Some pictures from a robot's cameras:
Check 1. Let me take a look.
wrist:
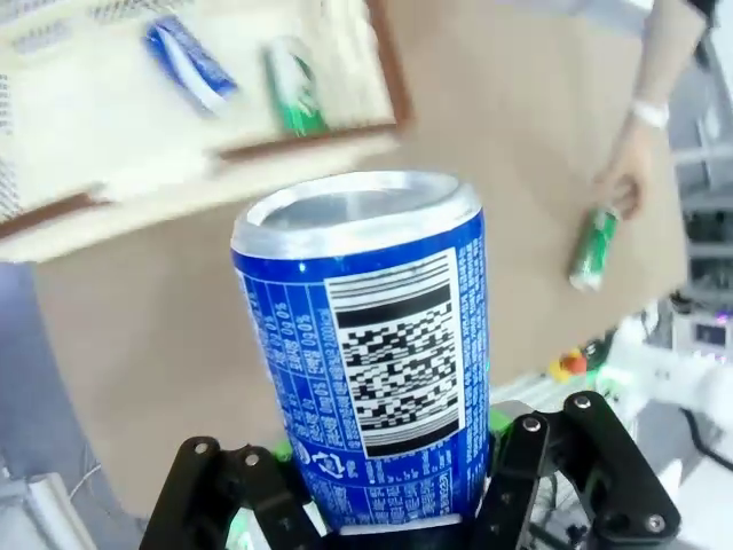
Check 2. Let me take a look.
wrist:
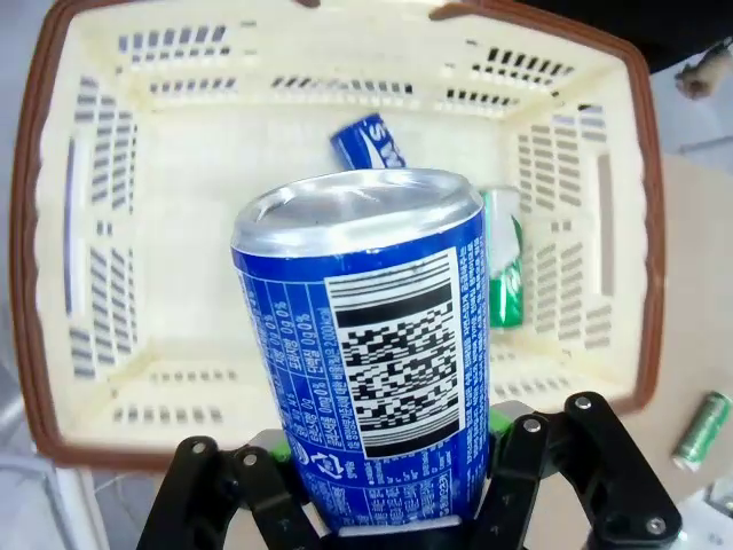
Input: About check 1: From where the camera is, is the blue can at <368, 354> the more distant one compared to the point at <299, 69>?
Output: no
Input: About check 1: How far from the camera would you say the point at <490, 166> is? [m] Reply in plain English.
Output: The point at <490, 166> appears at a camera distance of 0.560 metres.
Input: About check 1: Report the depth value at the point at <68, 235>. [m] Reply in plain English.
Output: From where the picture was taken, the point at <68, 235> is about 0.309 metres away.
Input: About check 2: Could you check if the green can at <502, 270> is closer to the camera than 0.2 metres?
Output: no
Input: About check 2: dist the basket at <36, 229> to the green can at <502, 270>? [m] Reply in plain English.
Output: The actual distance between the basket at <36, 229> and the green can at <502, 270> is close to 0.357 metres.
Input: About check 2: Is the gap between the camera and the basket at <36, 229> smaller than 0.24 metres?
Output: yes
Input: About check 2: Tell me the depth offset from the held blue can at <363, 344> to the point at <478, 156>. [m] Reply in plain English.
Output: The point at <478, 156> is farther from the camera than the held blue can at <363, 344> by 0.329 metres.
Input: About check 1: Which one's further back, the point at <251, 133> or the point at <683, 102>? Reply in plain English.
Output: Of the point at <251, 133> and the point at <683, 102>, the more remote from the camera is the point at <683, 102>.
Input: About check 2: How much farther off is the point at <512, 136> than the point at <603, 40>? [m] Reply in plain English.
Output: The depth of the point at <512, 136> minus the depth of the point at <603, 40> comes out to 0.185 metres.
